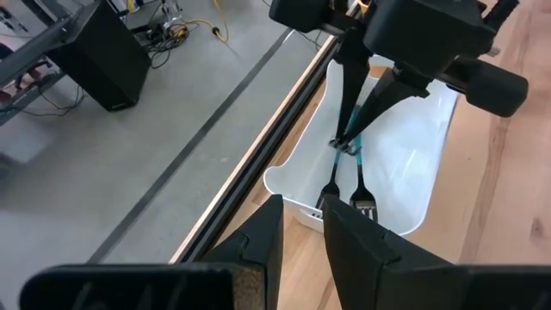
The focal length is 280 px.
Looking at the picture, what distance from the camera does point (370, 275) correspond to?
0.062m

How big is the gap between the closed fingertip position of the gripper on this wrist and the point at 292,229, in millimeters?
209

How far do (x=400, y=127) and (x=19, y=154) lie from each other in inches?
115.12

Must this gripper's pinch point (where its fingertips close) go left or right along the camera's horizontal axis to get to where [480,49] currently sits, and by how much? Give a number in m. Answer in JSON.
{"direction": "right", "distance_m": 0.090}

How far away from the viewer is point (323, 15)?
197 mm

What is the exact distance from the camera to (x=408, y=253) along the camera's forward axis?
62 mm

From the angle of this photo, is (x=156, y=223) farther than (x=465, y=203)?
Yes

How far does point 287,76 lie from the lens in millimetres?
1817

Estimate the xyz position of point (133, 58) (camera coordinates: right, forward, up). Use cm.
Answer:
(-116.6, 222.5, 80.0)

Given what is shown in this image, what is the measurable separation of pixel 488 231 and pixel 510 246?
1.9 cm

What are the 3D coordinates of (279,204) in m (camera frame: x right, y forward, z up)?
(0.000, 0.095, -0.016)

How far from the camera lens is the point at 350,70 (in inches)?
8.29

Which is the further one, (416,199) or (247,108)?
(247,108)

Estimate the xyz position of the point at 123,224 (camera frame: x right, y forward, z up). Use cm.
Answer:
(-84.3, 151.2, -36.5)

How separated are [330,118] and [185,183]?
134.0 cm

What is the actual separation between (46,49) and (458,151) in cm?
229.8

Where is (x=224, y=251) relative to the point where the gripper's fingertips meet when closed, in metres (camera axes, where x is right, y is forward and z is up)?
(-0.022, -0.047, -0.002)

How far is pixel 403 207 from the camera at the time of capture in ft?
0.930

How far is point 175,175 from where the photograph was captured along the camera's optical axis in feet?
5.275

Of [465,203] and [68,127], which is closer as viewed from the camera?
[465,203]

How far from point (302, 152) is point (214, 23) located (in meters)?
2.592

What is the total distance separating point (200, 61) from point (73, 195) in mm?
1312

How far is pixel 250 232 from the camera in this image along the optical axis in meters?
0.072

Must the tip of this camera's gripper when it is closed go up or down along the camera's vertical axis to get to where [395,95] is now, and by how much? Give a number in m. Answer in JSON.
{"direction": "up", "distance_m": 0.067}

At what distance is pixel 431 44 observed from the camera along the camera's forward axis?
0.141 metres

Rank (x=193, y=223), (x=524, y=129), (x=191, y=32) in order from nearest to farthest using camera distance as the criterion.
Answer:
(x=524, y=129), (x=193, y=223), (x=191, y=32)

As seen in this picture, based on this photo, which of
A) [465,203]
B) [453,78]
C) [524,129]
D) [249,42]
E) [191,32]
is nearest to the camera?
[453,78]
